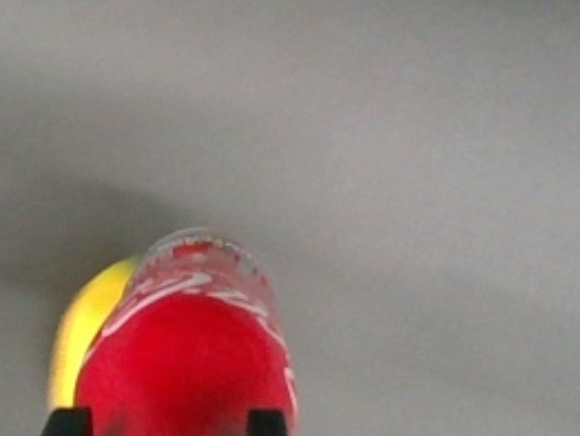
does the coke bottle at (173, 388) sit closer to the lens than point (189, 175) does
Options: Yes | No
Yes
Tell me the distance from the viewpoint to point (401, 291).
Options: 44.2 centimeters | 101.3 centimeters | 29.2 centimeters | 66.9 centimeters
44.2 centimeters
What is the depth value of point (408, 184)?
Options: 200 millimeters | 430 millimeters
430 millimeters
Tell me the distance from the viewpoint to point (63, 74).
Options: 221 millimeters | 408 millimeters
408 millimeters
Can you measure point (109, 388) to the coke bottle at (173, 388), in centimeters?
1.3 centimeters
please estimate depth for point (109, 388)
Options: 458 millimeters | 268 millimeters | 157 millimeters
157 millimeters
